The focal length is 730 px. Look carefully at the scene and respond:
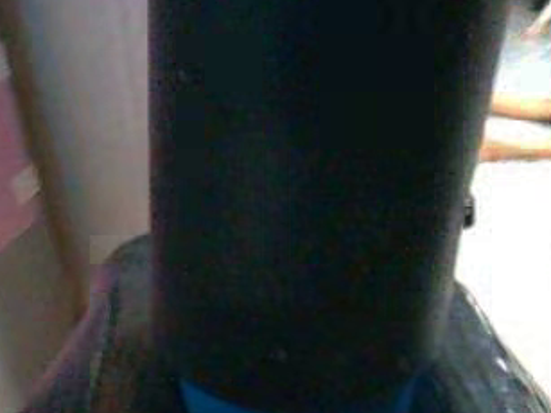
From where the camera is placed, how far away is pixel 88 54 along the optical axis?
0.815 meters

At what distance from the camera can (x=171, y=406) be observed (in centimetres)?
5.9

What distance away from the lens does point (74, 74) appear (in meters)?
0.833

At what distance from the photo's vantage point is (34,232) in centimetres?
82.0

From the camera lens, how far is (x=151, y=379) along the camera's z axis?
0.060m

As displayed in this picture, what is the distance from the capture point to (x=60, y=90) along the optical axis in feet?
2.790
